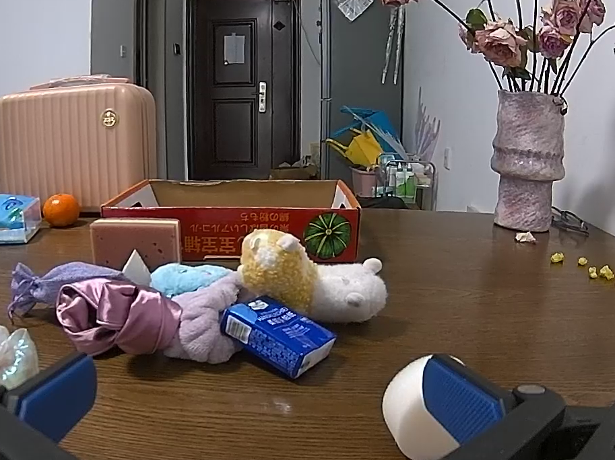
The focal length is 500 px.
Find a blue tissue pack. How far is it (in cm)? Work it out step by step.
Pixel: (269, 329)
Edges: (230, 306), (320, 361)
Apparent span = sqrt((320 - 230)**2 + (361 - 306)**2) = 105 px
Actual span ~ 7.9 cm
Distance from the camera = focal length * actual span / apparent span = 500 * 7.9 / 105 = 37.6 cm
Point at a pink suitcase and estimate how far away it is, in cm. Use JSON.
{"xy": [82, 138], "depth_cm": 82.2}
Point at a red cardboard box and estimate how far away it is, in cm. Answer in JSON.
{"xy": [217, 213], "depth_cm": 60.1}
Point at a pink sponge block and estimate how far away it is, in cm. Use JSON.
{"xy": [157, 237], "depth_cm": 52.9}
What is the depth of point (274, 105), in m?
4.961
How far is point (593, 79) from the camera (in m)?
0.809
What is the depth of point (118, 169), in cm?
83.3
